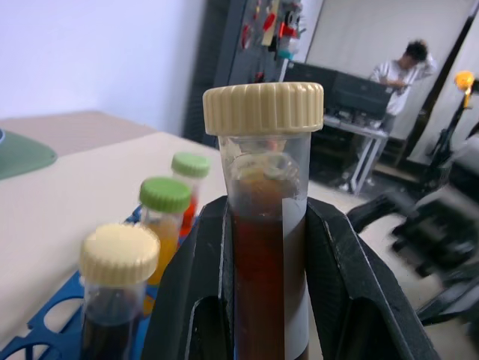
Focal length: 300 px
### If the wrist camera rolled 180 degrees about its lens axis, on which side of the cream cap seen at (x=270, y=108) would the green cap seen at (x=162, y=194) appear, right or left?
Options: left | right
right

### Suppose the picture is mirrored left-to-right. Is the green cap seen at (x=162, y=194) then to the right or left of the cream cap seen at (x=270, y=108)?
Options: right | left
right

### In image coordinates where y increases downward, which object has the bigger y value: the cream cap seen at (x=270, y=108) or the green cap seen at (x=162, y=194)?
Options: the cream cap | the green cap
the green cap

